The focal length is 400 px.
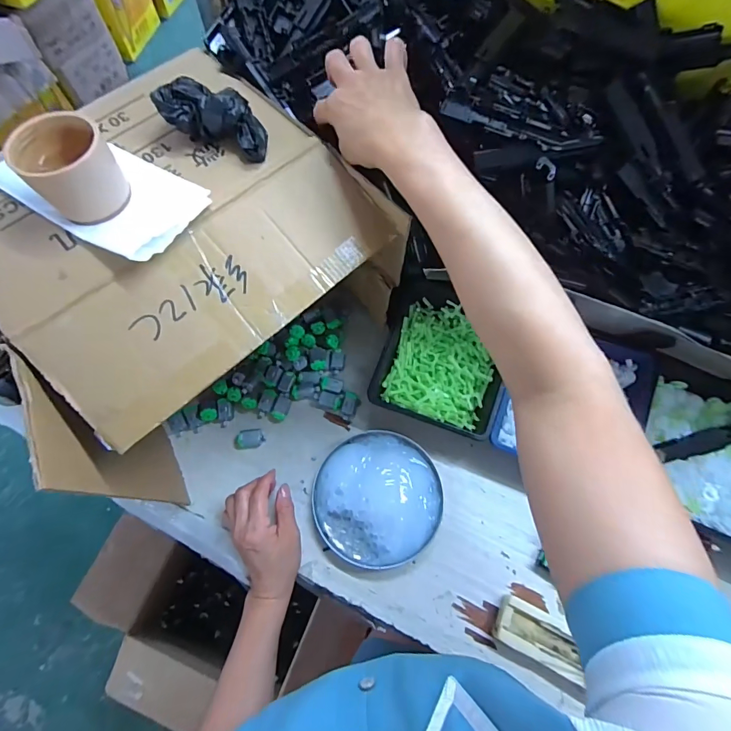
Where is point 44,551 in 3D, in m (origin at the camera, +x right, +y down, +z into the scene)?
(-0.860, 0.497, 1.068)

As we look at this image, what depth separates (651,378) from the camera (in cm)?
44.9

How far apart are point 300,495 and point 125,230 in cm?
32.2

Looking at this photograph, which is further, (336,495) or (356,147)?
(336,495)

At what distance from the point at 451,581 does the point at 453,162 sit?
0.41 m

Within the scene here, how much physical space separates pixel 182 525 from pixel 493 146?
1.718 ft

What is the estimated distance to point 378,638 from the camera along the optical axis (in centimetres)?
56.6

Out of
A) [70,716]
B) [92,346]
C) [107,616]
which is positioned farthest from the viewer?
[70,716]

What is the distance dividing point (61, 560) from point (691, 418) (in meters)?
1.40

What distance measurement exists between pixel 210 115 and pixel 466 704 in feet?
1.49

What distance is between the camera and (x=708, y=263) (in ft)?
1.30

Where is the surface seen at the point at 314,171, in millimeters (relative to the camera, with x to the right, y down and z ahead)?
(-45, -171, 352)

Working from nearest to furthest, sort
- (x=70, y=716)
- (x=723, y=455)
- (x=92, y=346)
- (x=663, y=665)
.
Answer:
(x=663, y=665)
(x=92, y=346)
(x=723, y=455)
(x=70, y=716)

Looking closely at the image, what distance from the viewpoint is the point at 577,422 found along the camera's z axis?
0.737ft

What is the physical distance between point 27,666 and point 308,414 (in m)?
1.10

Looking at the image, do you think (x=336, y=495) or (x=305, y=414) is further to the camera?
(x=305, y=414)

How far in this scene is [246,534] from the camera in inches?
15.46

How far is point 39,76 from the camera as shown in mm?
1381

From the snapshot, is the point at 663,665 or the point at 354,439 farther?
the point at 354,439

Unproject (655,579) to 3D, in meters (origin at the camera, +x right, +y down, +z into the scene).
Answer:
(0.133, 0.098, 0.183)

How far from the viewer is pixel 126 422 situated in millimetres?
292

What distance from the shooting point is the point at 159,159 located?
0.35 m

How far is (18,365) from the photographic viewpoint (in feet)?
0.92
